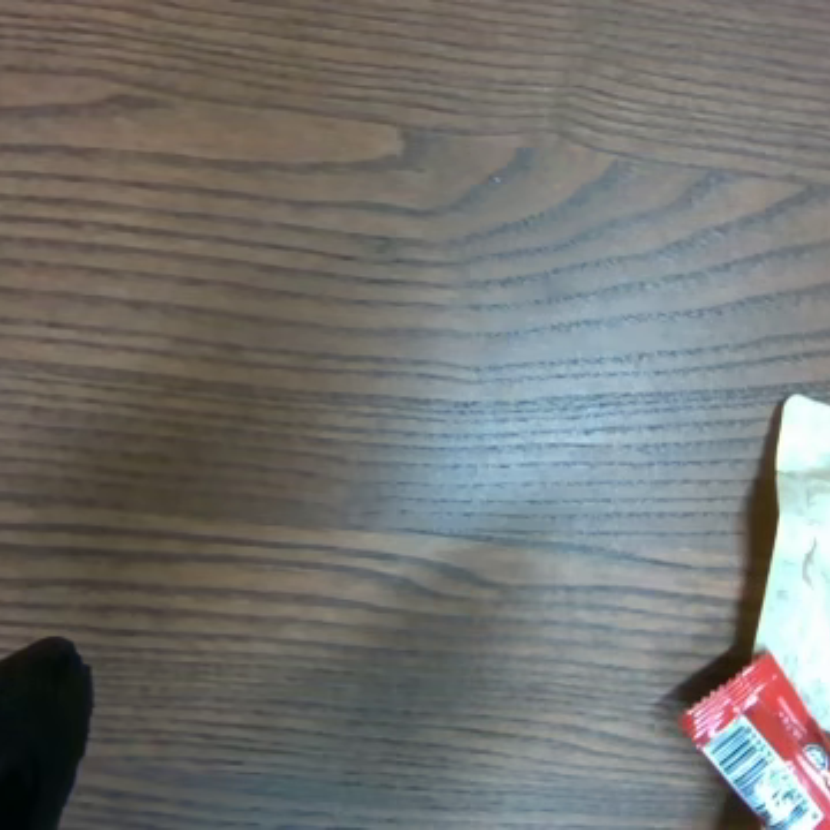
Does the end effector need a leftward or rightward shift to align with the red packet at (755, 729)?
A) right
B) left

A)

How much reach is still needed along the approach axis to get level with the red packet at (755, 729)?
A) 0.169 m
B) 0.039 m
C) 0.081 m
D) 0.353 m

C)

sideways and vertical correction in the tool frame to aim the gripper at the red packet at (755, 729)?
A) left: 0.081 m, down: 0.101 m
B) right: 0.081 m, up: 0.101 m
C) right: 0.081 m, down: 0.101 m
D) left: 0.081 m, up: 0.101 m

C)

